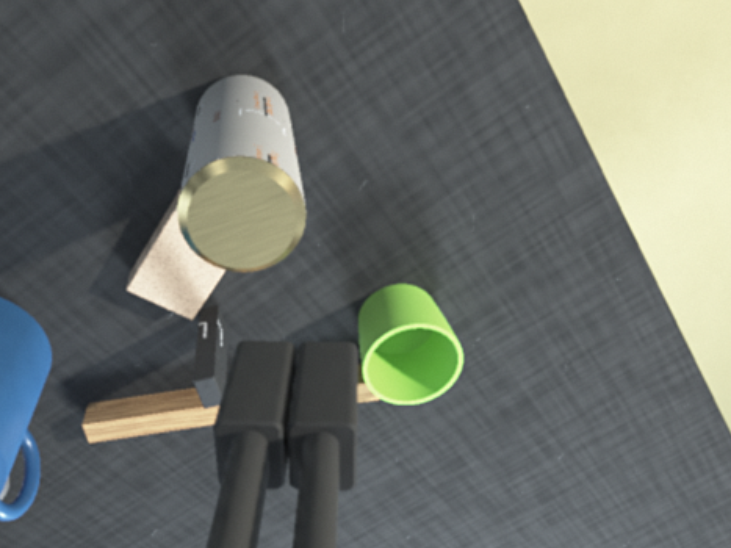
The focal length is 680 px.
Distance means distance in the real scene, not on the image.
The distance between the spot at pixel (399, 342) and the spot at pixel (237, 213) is 0.231 m.
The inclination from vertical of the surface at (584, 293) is 90°.
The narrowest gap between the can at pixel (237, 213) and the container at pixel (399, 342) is 0.117 m.
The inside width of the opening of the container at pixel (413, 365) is 0.059 m.
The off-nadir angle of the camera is 32°.
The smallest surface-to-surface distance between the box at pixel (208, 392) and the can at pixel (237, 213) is 0.102 m.
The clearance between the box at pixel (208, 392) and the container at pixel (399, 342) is 0.086 m.
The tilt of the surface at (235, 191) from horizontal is 0°.
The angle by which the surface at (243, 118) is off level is 90°.
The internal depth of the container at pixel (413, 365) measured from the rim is 0.047 m.
